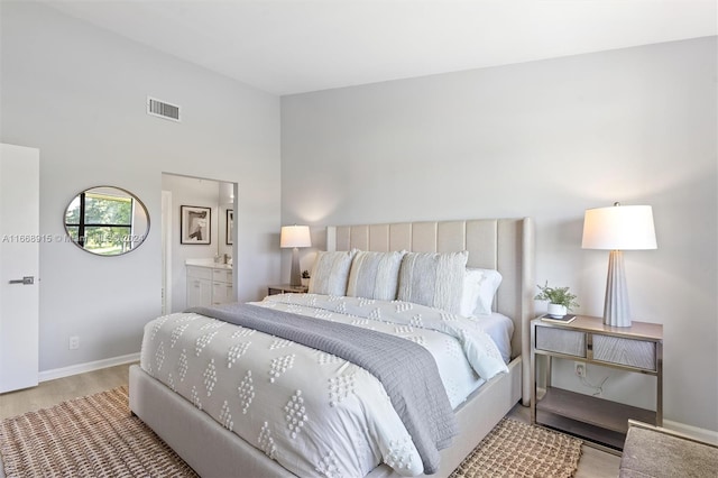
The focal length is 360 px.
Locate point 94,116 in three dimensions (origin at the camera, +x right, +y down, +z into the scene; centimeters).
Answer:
(-240, -112, 332)

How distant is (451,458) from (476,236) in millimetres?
1772

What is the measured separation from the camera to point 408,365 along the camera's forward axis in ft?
5.33

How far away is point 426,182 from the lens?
11.4ft

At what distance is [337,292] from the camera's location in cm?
319

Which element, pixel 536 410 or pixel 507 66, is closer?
pixel 536 410

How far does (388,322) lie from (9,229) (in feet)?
9.84

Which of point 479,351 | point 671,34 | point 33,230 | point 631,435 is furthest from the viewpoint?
point 33,230

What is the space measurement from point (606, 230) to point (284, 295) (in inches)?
97.5

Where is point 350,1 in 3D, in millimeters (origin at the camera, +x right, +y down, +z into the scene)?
(-59, -1662, 2555)

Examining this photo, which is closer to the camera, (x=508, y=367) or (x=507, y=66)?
(x=508, y=367)

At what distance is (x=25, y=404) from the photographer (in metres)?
2.66

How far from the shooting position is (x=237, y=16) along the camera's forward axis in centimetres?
286

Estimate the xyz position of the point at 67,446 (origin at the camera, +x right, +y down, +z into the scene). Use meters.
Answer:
(-1.69, 1.20, 2.12)

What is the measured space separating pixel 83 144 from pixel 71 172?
276 mm

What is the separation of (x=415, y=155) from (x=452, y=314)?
1.79 meters

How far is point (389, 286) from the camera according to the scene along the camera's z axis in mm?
2877

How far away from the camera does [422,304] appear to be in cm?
262

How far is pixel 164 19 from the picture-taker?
9.94ft

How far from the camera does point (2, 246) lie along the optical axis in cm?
279

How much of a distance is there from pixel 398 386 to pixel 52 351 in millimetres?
3267

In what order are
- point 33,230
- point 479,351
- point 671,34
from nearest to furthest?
point 479,351, point 671,34, point 33,230
